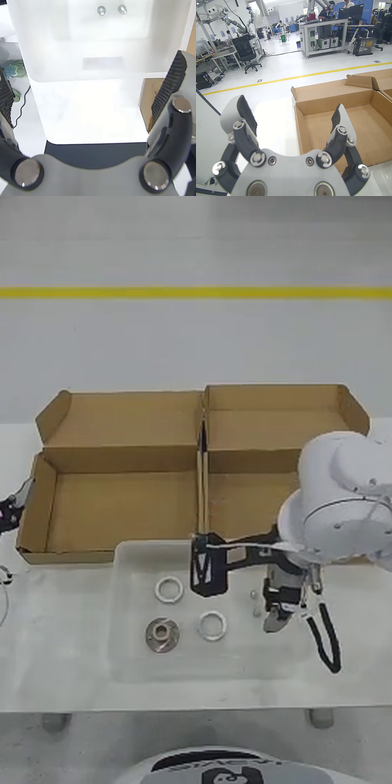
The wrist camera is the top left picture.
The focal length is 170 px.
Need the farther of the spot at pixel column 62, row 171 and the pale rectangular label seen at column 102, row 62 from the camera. pale rectangular label seen at column 102, row 62
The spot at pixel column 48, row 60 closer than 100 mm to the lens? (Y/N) N
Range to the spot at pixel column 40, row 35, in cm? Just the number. 27.5
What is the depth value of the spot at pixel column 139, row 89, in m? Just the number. 0.371
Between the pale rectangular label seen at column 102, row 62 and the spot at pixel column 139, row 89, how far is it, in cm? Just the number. 15.2
